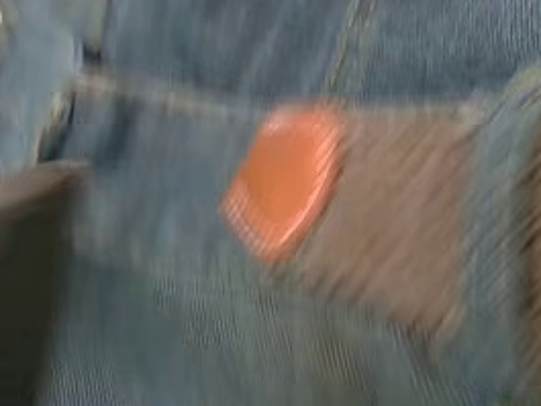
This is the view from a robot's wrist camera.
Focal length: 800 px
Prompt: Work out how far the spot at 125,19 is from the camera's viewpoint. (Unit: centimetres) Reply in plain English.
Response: In camera coordinates, the spot at 125,19 has a depth of 23.5 centimetres.

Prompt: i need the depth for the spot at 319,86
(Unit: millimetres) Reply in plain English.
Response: Measured from the camera, the spot at 319,86 is 178 millimetres away.

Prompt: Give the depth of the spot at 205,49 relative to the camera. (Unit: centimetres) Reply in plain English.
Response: In this image, the depth of the spot at 205,49 is roughly 20.8 centimetres.

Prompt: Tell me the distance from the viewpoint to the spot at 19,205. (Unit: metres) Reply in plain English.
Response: Along the camera's viewing axis, the spot at 19,205 is 0.085 metres out.

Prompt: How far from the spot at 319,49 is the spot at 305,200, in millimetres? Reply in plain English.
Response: The actual distance between the spot at 305,200 and the spot at 319,49 is close to 66 millimetres.

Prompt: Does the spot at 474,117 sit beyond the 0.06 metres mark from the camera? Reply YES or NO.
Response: YES.

